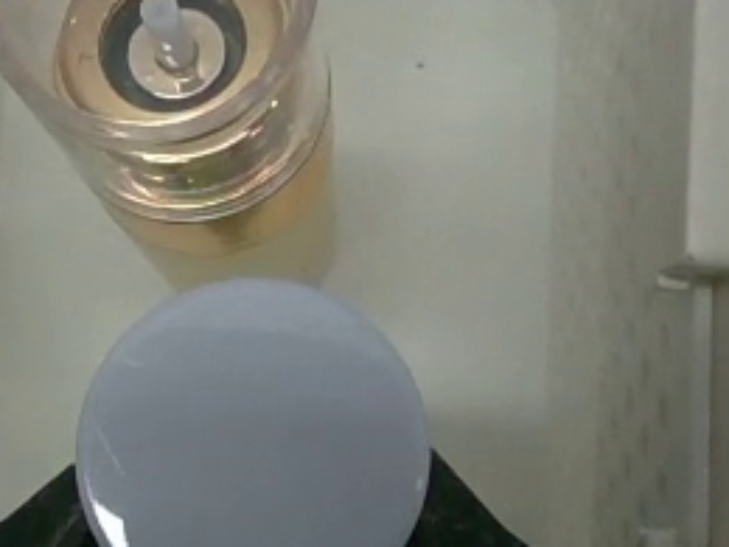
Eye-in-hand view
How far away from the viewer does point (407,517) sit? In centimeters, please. 9.8 centimeters
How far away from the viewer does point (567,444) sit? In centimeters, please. 20.8 centimeters
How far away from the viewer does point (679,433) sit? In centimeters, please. 12.7 centimeters
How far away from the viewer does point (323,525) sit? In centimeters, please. 9.8 centimeters
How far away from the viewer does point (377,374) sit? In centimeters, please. 10.0 centimeters
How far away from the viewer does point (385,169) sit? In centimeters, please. 22.7 centimeters
